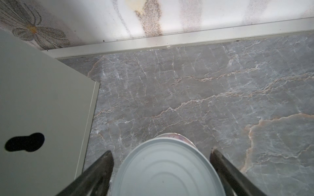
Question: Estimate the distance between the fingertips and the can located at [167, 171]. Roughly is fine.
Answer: 2 cm

